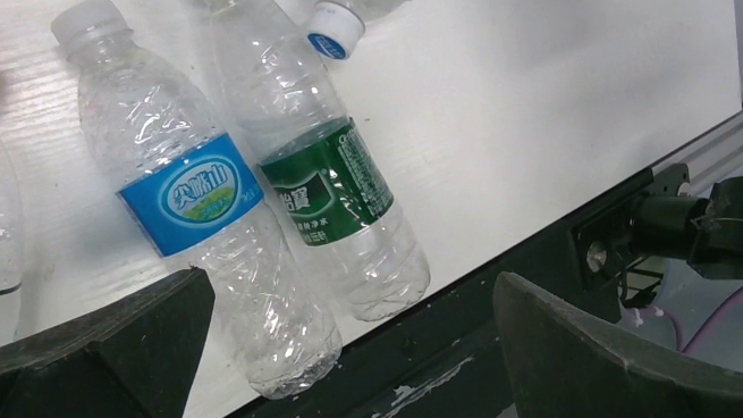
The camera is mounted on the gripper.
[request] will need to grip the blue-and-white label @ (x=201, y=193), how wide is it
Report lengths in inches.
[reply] around 1.5 in
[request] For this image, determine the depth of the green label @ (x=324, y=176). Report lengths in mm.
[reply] around 267 mm
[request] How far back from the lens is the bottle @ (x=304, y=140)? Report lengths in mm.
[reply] around 268 mm
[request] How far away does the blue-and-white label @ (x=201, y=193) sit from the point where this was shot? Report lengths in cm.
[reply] around 23.4 cm
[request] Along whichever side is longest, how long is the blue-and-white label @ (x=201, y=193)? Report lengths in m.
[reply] around 0.059 m
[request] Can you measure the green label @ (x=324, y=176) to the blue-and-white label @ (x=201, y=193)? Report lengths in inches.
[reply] around 2.6 in
